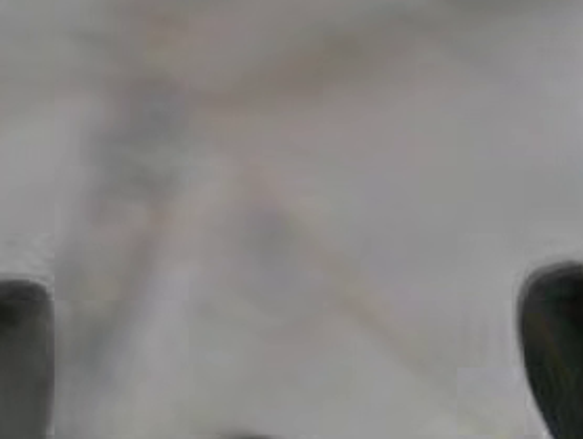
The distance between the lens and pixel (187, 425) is 0.642 meters.
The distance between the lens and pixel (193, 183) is 0.707 meters.
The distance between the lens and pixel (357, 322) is 0.661 meters.
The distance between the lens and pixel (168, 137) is 0.730 meters.
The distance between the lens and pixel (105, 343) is 0.661 meters.
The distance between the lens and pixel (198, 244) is 0.683 meters.
